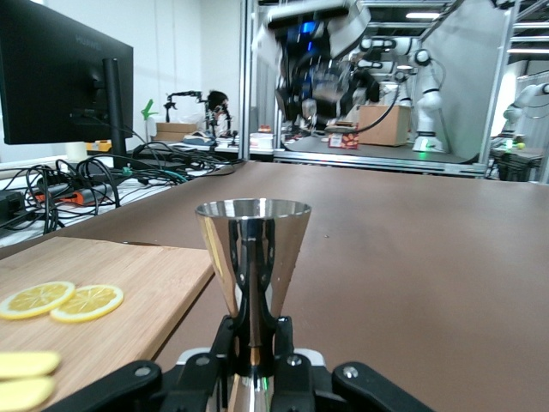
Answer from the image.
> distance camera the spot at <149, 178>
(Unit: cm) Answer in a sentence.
The spot at <149, 178> sits 96.1cm from the camera.
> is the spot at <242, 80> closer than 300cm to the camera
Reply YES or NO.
YES
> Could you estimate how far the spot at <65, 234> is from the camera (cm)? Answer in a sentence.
Seen from the camera, the spot at <65, 234> lies at a depth of 51.3cm.
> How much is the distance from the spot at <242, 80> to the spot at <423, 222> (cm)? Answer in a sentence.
Measured point to point, the spot at <242, 80> and the spot at <423, 222> are 103.7cm apart.
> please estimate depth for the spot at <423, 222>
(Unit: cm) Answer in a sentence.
Looking through the camera, the spot at <423, 222> is about 67.2cm away.
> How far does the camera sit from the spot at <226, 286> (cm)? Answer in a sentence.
The image puts the spot at <226, 286> at a depth of 12.6cm.
